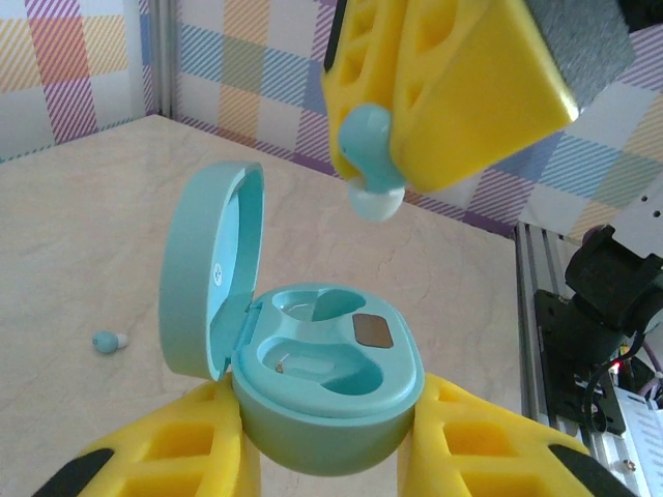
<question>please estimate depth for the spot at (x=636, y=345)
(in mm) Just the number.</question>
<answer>383</answer>
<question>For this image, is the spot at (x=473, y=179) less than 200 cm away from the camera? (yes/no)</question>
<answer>Yes.</answer>
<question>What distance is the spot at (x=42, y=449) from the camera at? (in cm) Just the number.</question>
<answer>27.5</answer>
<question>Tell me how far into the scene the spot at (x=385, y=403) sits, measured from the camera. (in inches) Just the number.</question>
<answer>2.7</answer>
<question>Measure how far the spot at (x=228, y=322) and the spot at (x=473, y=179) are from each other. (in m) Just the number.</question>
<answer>0.700</answer>
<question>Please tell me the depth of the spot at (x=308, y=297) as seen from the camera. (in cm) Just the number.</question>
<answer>10.9</answer>
